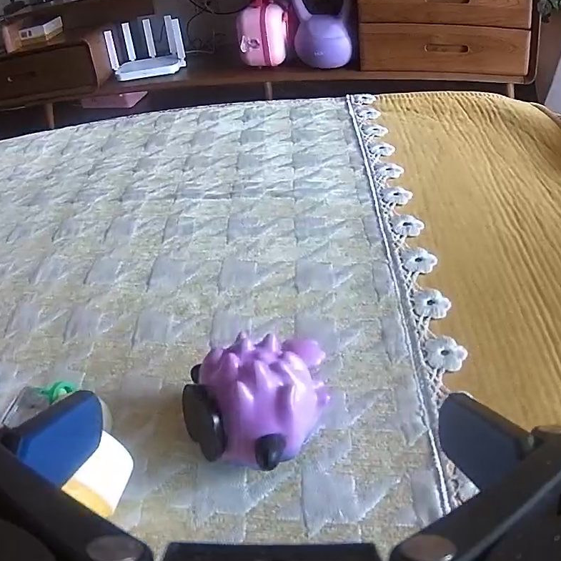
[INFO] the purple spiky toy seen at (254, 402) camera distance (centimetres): 18.5
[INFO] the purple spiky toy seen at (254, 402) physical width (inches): 2.1
